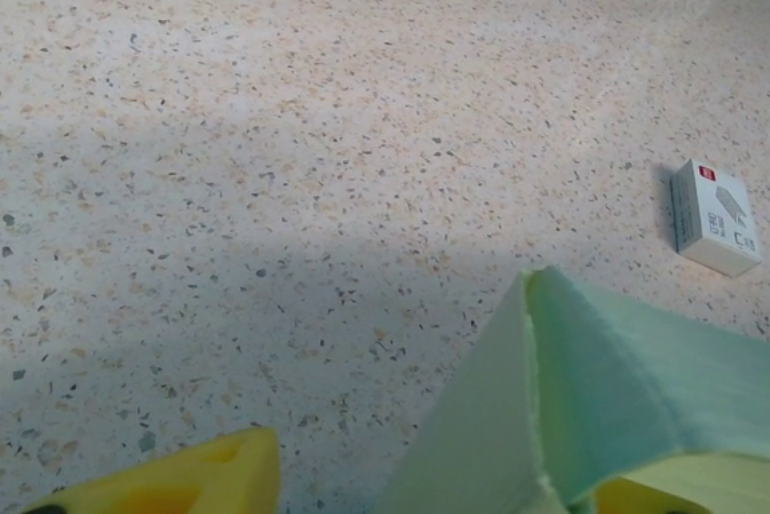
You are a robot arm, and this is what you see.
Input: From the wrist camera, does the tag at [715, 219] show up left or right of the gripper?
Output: right
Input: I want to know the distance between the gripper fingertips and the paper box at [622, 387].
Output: roughly 49 millimeters
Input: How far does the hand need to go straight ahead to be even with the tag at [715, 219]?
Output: roughly 155 millimeters
